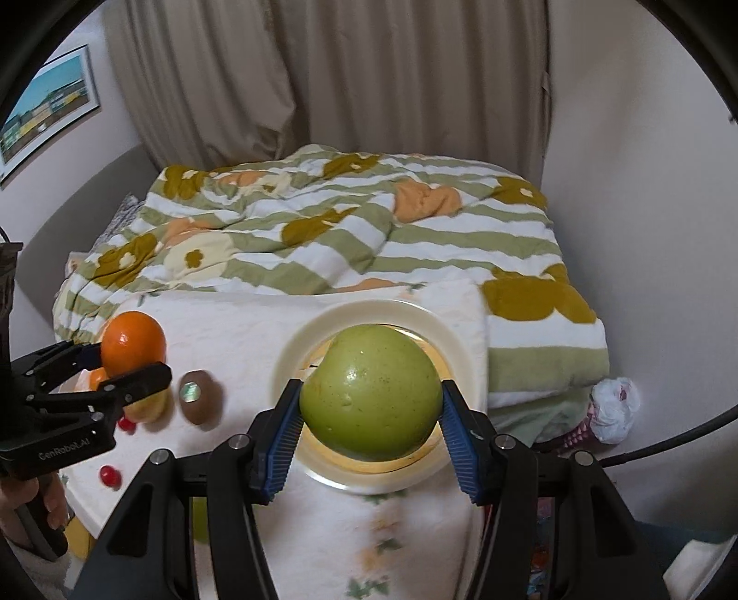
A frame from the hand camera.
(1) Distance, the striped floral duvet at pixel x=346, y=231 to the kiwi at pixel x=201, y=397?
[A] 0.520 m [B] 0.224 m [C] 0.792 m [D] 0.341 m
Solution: [A] 0.520 m
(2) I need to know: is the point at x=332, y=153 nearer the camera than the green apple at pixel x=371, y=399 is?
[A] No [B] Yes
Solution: [A] No
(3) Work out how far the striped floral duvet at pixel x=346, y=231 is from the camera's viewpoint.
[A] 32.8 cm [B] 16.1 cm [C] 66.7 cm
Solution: [C] 66.7 cm
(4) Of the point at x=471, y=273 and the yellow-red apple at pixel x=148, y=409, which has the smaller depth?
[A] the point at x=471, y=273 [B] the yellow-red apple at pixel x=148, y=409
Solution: [B] the yellow-red apple at pixel x=148, y=409
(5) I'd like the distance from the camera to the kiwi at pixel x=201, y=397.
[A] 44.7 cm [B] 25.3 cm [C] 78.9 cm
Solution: [B] 25.3 cm
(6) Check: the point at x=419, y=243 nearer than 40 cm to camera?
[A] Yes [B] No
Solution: [B] No
